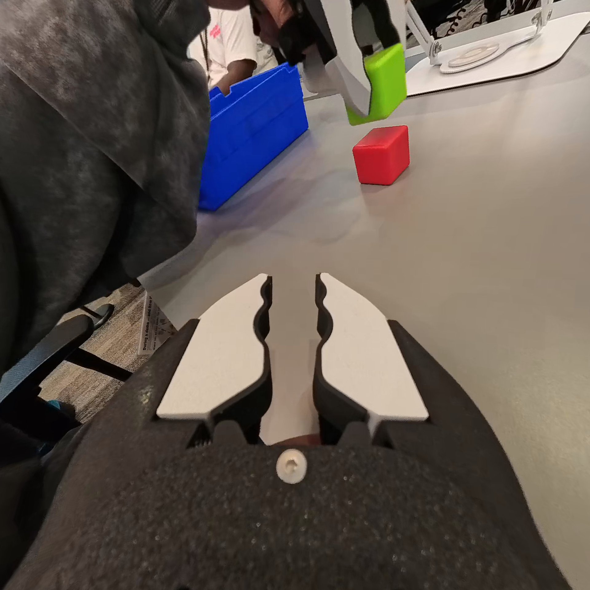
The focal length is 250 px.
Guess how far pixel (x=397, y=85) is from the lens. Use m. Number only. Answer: 0.219
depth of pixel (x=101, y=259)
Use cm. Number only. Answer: 28.1
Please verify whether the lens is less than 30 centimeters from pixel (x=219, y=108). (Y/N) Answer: N
